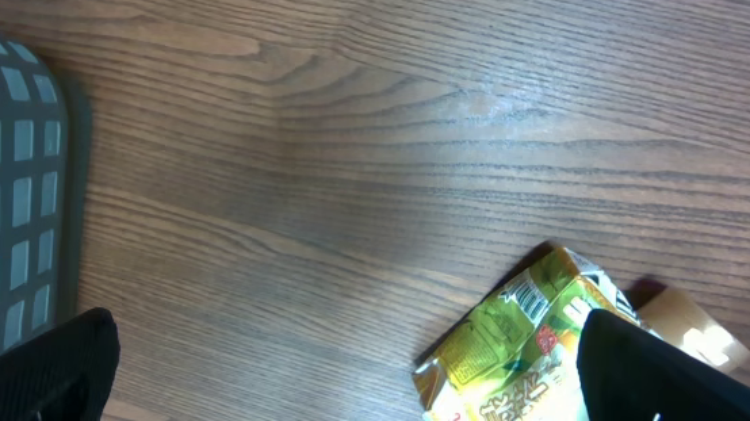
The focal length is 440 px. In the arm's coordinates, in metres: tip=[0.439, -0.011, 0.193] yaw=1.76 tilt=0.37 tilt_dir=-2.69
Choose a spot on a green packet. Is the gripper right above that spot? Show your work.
Green packet: pixel (496, 375)
Spot straight below the gripper: (368, 198)
Error right in the image ~ 0.078 m
Error up in the image ~ -0.097 m
Image right, in the arm's axes = (cos(yaw), sin(yaw)) = (cos(1.76), sin(1.76)) = (-0.188, 0.982)
Image up, in the arm's axes = (-sin(yaw), cos(yaw)) = (-0.982, -0.188)
Move = error right * image right + error up * image up = 0.078 * (-0.188, 0.982) + (-0.097) * (-0.982, -0.188) = (0.081, 0.095) m
Target = tip + move = (0.439, -0.011) + (0.081, 0.095) = (0.520, 0.084) m
Length of the move = sqrt(0.081**2 + 0.095**2) = 0.125 m
Lined up (within 0.02 m)? 0.125 >= 0.02, so no
